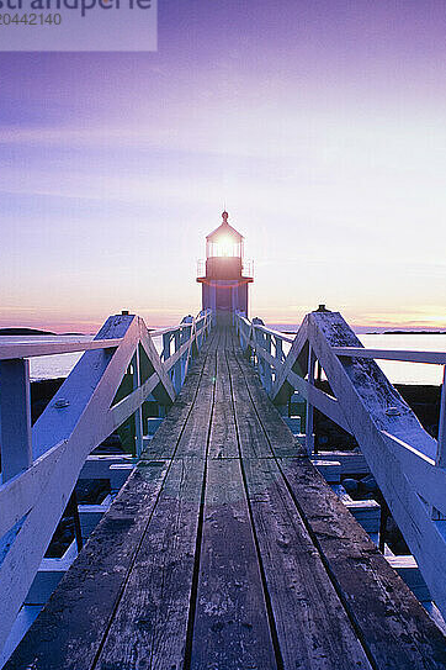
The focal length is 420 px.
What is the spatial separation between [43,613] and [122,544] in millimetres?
542

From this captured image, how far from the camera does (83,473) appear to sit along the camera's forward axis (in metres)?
3.75

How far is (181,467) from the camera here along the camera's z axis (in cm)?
335

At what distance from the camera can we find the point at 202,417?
4.95m

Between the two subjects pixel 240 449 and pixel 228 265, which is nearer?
pixel 240 449

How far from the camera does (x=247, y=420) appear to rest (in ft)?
15.8

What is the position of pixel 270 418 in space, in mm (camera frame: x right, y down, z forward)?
(544, 966, 4872)

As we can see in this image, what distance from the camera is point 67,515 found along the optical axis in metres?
9.54

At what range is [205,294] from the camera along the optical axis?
26.9m

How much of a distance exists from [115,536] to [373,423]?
5.05ft

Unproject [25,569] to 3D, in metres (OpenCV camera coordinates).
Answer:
(-0.77, 0.91, 1.64)

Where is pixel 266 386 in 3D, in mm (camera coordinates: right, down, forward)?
(682, 813, 6618)

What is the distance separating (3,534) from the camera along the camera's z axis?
140 cm

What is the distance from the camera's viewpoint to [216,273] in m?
26.3

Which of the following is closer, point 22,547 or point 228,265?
point 22,547

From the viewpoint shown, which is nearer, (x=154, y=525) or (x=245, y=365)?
(x=154, y=525)

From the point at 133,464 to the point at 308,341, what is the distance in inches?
76.2

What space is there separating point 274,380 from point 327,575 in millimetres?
4295

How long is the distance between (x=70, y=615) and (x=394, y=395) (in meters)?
2.08

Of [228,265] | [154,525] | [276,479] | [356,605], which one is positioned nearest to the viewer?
[356,605]

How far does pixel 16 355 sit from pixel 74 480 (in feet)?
3.65

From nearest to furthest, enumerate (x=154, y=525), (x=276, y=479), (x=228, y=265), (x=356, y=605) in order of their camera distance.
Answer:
1. (x=356, y=605)
2. (x=154, y=525)
3. (x=276, y=479)
4. (x=228, y=265)

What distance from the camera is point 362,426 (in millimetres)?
2566
